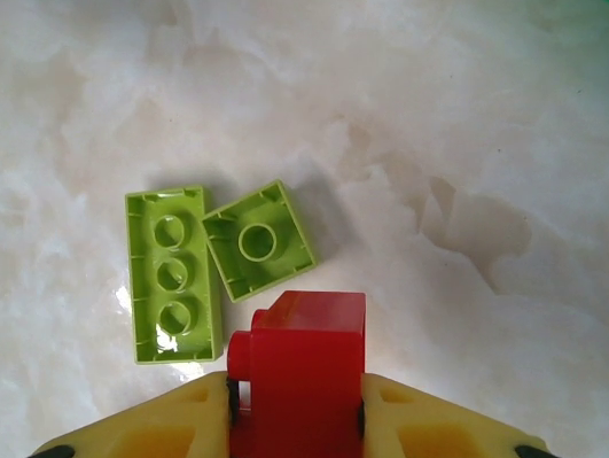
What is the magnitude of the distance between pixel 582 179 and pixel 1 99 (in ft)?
0.782

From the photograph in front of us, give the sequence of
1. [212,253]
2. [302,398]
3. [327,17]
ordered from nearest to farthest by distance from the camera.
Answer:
[302,398]
[212,253]
[327,17]

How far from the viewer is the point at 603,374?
0.502ft

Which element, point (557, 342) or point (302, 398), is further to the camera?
point (557, 342)

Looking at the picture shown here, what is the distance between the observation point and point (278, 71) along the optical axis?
0.580 feet

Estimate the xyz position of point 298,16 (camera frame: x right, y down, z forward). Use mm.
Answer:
(-2, -84, 177)

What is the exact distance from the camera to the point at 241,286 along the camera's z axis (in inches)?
6.04

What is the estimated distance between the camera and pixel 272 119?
0.176 metres

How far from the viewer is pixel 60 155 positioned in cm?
19.0

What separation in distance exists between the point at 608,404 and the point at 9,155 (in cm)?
25.3

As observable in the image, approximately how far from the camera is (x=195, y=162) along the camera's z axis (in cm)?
18.0

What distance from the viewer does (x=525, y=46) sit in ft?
0.533

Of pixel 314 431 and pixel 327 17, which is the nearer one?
pixel 314 431

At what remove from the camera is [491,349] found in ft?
0.522

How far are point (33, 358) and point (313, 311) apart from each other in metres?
0.155

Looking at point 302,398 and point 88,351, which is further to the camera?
point 88,351

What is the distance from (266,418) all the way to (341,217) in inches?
3.87

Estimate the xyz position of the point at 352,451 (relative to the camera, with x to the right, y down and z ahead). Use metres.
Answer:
(0.009, 0.040, 0.081)

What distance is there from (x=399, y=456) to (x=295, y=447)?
2.7cm

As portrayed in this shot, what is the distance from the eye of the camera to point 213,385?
8.3 cm

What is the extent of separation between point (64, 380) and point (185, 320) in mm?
63

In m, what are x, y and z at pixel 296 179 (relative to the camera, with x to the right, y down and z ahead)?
(-0.003, -0.019, 0.173)

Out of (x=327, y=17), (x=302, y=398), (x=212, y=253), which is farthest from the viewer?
(x=327, y=17)
